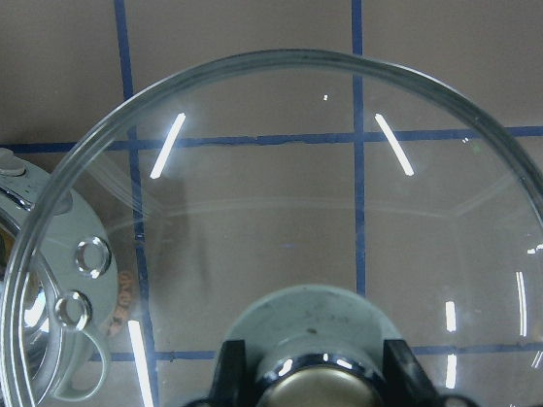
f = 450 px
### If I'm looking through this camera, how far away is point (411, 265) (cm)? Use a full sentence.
Relative to the camera, point (411, 265) sits at a depth of 48.4 centimetres.

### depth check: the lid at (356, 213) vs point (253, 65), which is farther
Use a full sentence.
Between the lid at (356, 213) and point (253, 65), the one lying at greater depth is the lid at (356, 213).

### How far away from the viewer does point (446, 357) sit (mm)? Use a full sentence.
Seen from the camera, point (446, 357) lies at a depth of 496 millimetres.

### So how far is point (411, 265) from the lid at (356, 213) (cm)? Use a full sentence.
The lid at (356, 213) lies at a distance from point (411, 265) of about 8.3 centimetres.

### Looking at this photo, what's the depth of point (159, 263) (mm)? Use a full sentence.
Along the camera's viewing axis, point (159, 263) is 494 millimetres out.

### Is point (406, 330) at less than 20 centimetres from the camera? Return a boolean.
false

